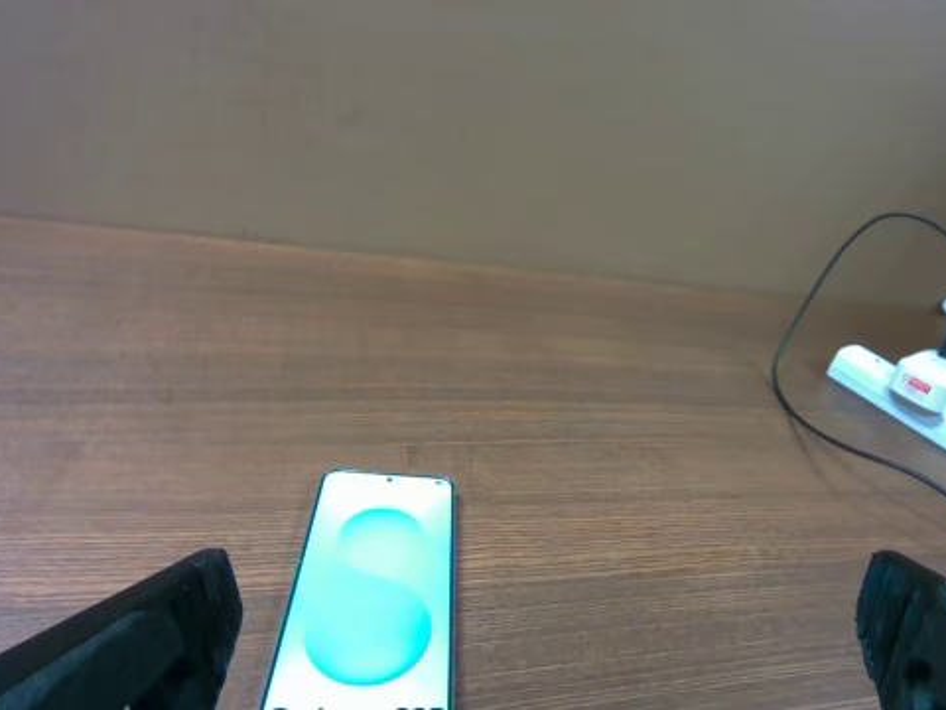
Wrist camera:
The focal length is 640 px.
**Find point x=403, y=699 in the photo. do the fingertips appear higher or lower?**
Higher.

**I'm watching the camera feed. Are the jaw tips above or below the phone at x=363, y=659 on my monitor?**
Above.

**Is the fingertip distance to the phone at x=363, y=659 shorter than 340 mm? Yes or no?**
Yes.

